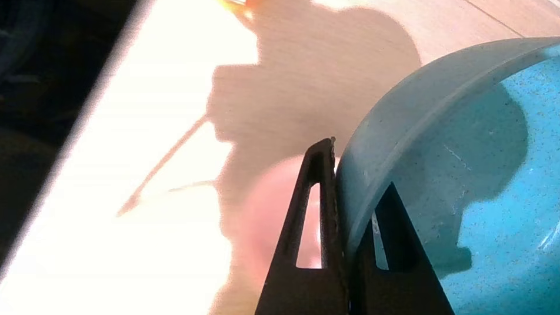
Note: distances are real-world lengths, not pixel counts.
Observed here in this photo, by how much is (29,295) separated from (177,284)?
0.105 m

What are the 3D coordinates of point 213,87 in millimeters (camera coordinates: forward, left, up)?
(333, 56, 60)

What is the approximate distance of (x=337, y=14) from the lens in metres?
0.368

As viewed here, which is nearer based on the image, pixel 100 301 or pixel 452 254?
pixel 452 254

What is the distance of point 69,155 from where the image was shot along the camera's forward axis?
302 mm

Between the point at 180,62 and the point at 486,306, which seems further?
the point at 180,62

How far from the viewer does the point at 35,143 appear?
0.296 m

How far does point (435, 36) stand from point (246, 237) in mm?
276

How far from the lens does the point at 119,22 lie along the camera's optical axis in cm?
32.0

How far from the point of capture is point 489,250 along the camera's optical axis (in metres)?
0.157

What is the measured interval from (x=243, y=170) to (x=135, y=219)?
0.313 feet

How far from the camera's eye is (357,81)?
365 millimetres

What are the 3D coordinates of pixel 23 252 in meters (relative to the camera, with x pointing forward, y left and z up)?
(0.289, 0.188, -0.070)

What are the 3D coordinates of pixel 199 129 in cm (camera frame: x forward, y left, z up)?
(32.8, 6.7, 2.3)

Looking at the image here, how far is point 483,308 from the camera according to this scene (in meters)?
0.154

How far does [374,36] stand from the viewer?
37.4 centimetres

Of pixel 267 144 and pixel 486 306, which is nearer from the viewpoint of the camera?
pixel 486 306

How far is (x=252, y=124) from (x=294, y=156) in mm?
46

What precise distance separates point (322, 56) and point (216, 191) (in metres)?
0.158

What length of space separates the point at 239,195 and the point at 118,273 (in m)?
0.113

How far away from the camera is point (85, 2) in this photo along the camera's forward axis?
1.029 feet
